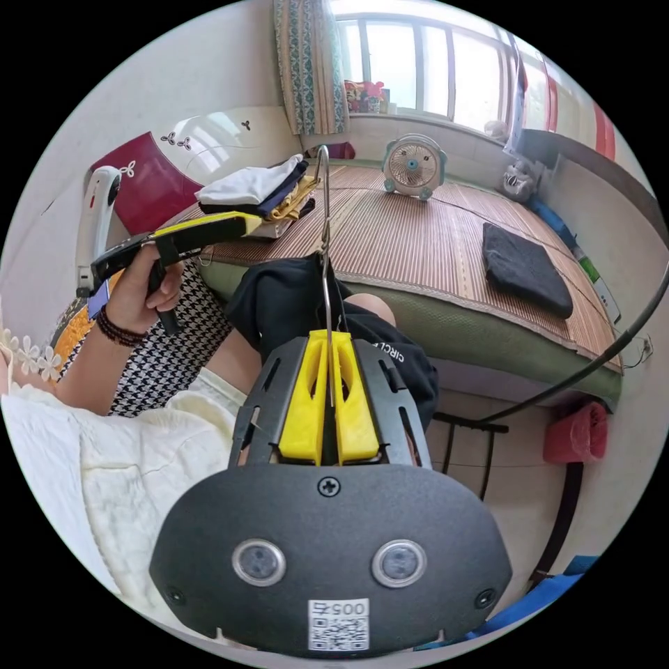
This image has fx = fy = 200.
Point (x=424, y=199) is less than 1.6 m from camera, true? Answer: Yes
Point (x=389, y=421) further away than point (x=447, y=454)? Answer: No
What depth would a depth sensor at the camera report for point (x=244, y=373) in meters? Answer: Depth: 0.357 m.
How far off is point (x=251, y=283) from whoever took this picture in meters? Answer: 0.381 m, roughly.
